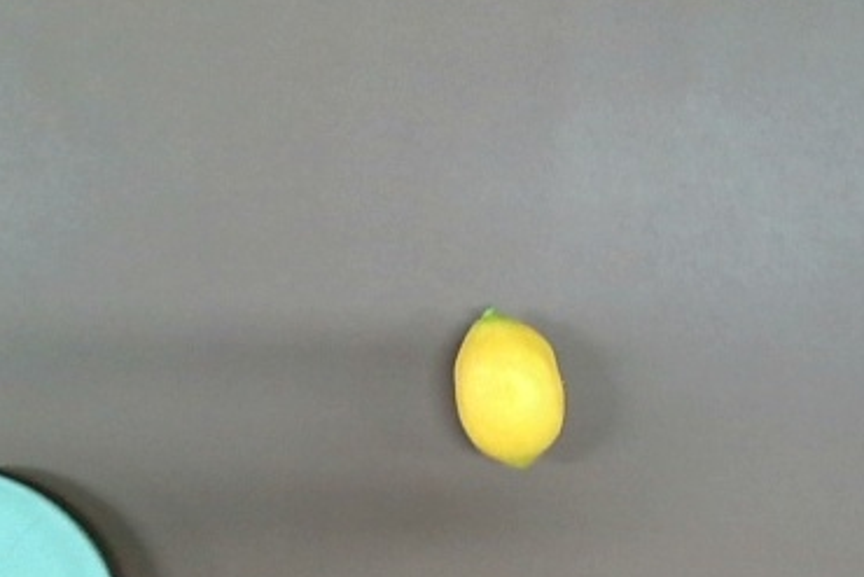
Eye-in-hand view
The depth at the lemon located at x=510, y=388 is 49.1 cm.
To fit around the lemon located at x=510, y=388, the fingers should spread 6.2 cm.
